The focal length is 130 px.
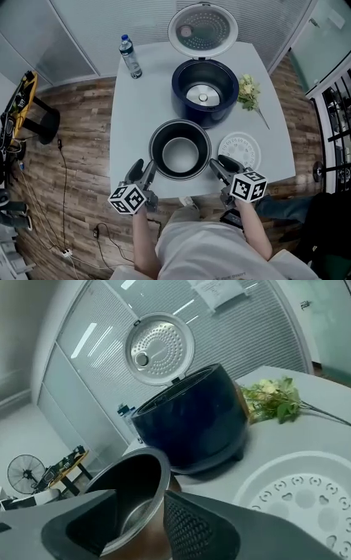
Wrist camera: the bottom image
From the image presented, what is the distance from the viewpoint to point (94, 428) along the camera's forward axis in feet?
5.754

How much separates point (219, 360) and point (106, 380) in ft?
3.835

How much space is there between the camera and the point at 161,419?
0.237 m

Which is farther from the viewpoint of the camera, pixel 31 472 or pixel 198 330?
pixel 31 472

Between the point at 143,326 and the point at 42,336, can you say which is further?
the point at 42,336

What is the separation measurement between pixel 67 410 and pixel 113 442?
3.524 ft

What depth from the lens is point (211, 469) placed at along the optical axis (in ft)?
1.049

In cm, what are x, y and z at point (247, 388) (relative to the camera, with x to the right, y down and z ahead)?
(23.4, -10.1, 40.6)

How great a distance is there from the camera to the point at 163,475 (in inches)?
6.55

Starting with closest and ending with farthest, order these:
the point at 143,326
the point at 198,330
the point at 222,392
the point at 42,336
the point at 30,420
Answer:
the point at 222,392, the point at 143,326, the point at 198,330, the point at 42,336, the point at 30,420

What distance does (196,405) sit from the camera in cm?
22.8

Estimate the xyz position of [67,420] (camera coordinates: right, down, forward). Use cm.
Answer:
(-201.5, -0.4, 186.1)

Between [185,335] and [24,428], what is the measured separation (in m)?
3.668

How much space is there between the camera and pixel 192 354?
0.417m

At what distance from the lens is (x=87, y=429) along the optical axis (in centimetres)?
182.1

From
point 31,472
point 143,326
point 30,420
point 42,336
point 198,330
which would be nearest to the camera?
point 143,326

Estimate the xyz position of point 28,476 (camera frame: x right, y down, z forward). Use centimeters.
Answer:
(-261.0, 106.3, 120.3)

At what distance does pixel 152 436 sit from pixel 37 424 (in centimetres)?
356.1

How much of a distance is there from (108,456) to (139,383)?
1585 mm

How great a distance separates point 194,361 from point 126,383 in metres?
0.718

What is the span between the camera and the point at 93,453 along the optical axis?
213.2 centimetres

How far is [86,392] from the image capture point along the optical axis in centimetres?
144.4

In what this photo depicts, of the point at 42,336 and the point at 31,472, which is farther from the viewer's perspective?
the point at 31,472
